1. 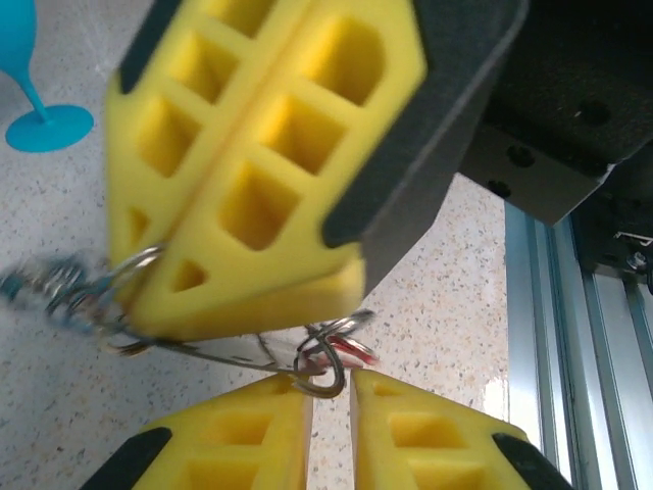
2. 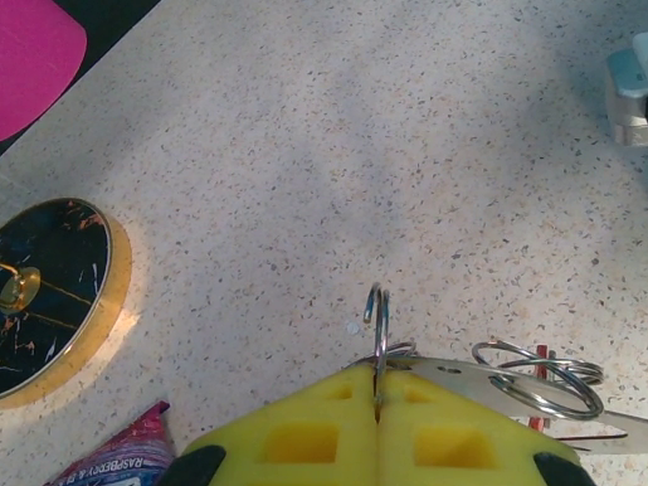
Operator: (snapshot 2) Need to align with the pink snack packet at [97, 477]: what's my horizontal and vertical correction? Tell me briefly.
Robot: 147 millimeters to the left and 164 millimeters down, roughly.
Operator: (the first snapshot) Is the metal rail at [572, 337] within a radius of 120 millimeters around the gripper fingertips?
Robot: no
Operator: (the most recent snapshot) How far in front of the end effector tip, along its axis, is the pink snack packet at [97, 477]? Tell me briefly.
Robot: Looks like 95 millimeters.
